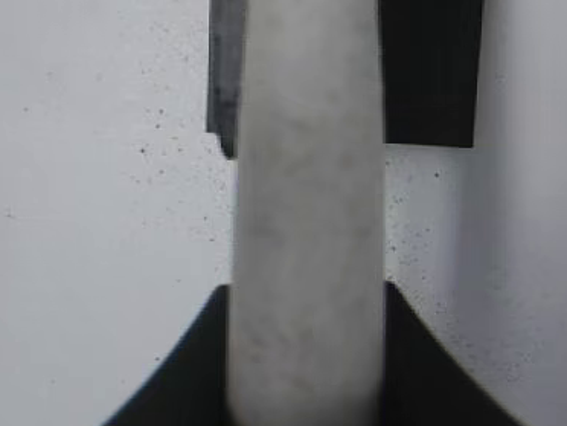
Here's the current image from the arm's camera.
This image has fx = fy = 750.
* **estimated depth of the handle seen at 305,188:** 0.086 m.
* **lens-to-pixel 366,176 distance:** 0.089 m.
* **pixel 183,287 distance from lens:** 0.236 m.
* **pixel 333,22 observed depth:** 0.086 m.
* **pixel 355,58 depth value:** 0.087 m.
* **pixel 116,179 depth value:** 0.234 m.
